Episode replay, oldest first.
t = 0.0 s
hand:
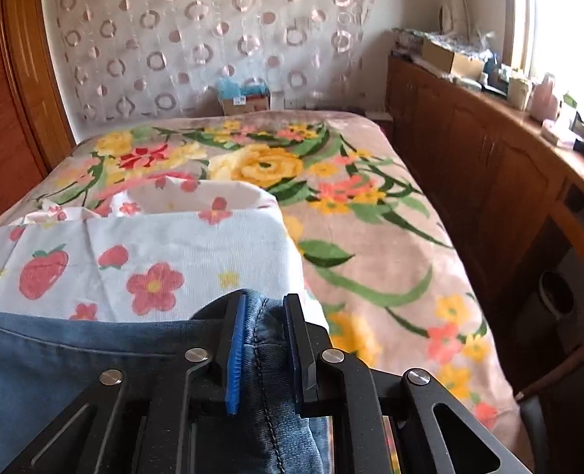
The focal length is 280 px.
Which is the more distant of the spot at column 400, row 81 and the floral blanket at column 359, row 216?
spot at column 400, row 81
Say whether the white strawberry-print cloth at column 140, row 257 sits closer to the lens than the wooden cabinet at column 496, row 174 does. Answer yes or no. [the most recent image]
yes
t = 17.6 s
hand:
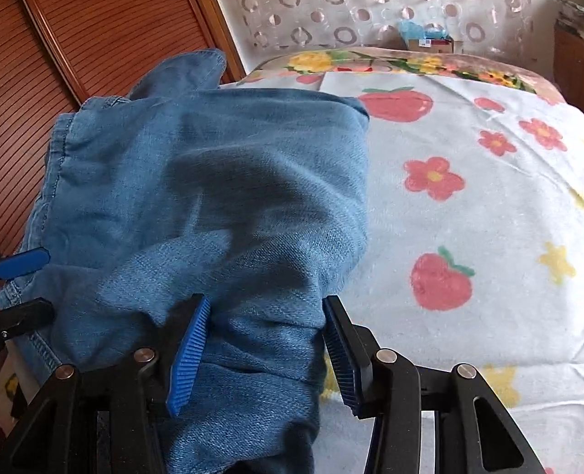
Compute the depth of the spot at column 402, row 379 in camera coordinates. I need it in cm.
6.7
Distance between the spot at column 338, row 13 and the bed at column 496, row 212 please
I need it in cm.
206.5
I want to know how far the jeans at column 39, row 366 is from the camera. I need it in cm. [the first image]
11.1
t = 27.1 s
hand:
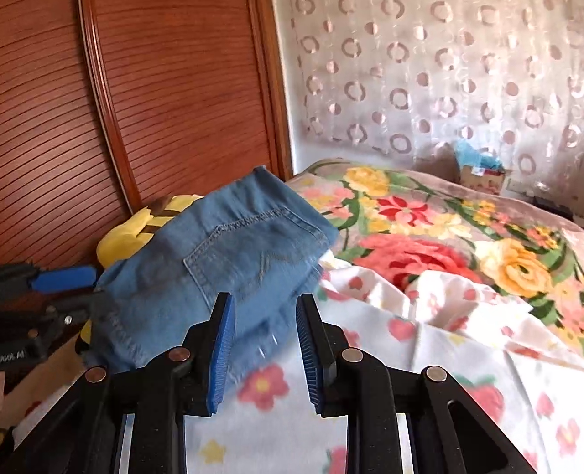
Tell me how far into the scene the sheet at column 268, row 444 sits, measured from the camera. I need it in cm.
24.5
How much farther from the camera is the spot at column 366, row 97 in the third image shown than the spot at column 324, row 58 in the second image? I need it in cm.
56.8
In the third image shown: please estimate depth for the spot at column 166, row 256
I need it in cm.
30.1
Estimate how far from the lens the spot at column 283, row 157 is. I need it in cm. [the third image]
135.7
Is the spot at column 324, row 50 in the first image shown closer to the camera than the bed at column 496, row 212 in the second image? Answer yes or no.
no
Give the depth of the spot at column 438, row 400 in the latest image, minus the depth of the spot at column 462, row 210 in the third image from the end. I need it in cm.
-114.8
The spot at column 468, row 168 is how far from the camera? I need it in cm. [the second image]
28.4
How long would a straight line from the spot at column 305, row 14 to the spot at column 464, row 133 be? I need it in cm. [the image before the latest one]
201.1
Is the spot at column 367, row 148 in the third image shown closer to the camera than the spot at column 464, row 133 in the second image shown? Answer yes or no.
no
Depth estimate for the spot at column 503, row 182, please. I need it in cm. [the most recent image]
144.9
